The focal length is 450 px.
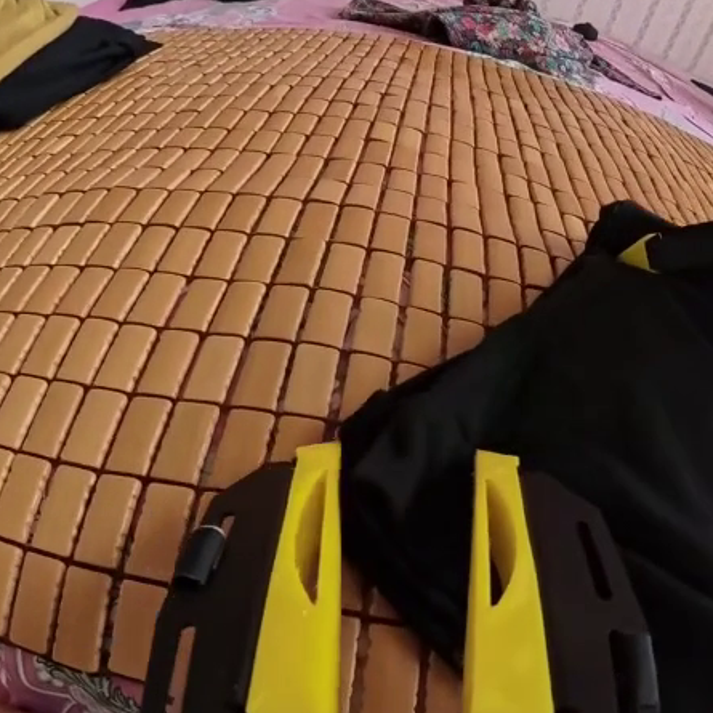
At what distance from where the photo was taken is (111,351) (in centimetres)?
20.3

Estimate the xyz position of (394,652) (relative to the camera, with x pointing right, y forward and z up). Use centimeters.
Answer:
(1.1, 13.0, -9.9)

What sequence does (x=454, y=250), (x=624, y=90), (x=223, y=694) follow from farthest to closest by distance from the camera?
1. (x=624, y=90)
2. (x=454, y=250)
3. (x=223, y=694)

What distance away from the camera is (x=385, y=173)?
0.326 meters

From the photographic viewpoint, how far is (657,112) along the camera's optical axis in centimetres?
63.4

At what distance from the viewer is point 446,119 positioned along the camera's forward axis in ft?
1.332

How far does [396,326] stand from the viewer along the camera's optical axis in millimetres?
222

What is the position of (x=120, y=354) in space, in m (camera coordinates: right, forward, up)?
(-0.112, 0.202, 0.004)

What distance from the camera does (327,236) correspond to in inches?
10.32

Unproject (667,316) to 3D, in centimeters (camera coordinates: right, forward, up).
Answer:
(15.7, 19.8, 2.7)

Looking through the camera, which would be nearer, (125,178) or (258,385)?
(258,385)

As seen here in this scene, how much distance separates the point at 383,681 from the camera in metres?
0.123

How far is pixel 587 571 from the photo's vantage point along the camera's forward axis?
0.239ft

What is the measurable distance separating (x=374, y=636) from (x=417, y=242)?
212 millimetres

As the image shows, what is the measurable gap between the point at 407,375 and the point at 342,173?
0.184 meters

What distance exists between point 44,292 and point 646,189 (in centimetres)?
51.5

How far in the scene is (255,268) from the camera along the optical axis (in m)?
0.243

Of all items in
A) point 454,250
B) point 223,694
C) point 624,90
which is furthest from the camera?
point 624,90

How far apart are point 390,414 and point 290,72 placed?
456 mm

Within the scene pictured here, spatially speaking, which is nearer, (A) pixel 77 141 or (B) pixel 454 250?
(B) pixel 454 250

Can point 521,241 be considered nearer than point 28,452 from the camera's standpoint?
No

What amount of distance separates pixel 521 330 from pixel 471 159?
22.2 centimetres
